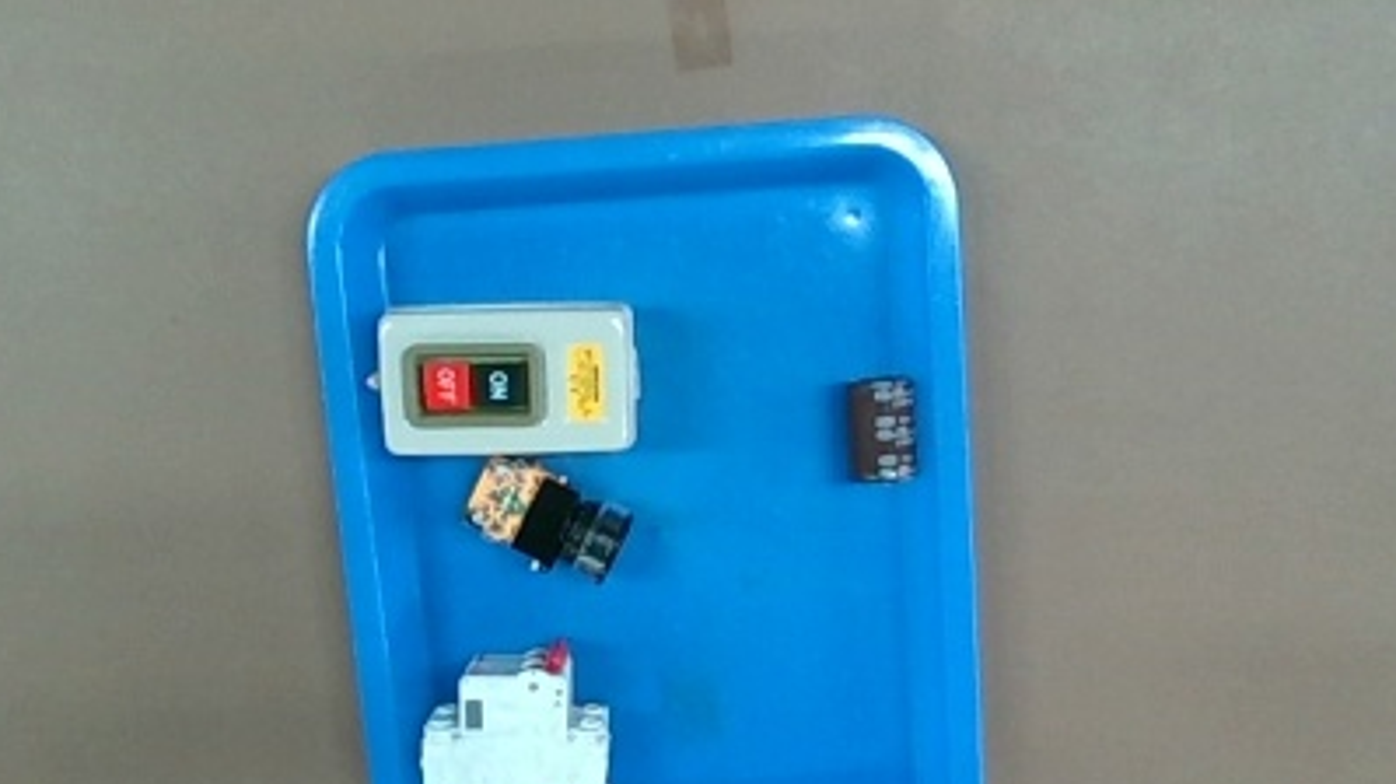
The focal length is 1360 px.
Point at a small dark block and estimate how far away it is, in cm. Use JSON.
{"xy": [886, 432], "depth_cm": 56.0}
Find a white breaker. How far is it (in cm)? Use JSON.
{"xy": [512, 747], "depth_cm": 57.1}
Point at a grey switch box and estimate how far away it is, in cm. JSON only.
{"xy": [509, 383], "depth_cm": 52.4}
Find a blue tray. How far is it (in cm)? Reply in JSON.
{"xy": [942, 537], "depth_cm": 56.8}
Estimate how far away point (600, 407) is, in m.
0.530
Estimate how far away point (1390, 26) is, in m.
0.557
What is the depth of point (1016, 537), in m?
0.595
